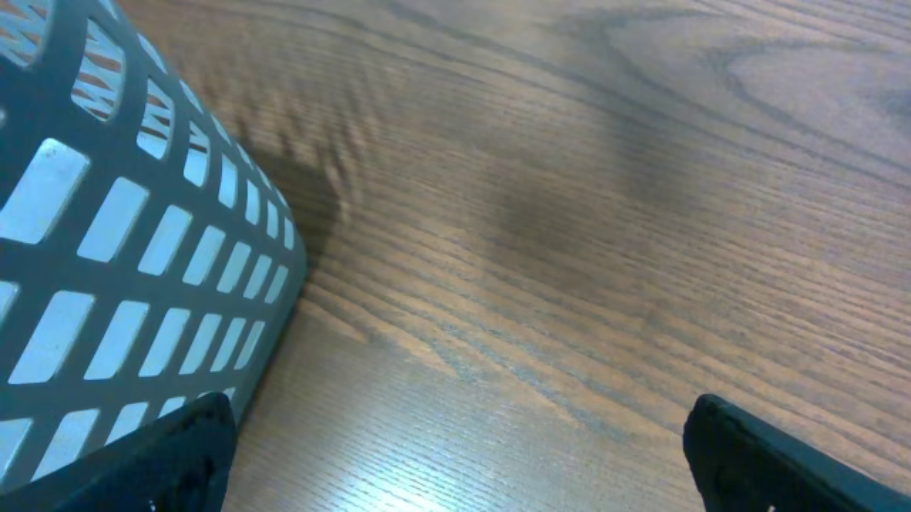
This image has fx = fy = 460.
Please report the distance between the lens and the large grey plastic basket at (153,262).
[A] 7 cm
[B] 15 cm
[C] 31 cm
B

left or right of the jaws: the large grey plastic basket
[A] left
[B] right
A

